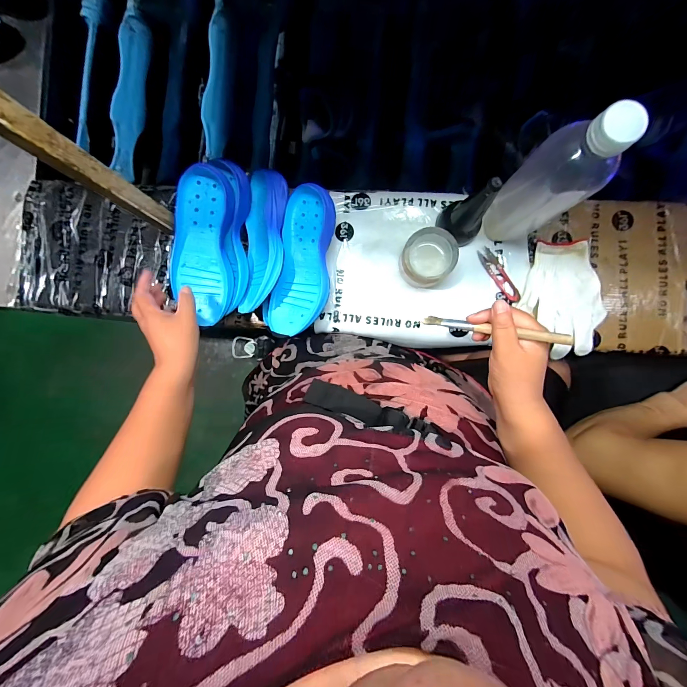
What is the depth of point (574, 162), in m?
0.361
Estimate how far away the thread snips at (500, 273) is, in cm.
50.1
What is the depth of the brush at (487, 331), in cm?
34.2
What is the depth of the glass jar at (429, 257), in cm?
49.1
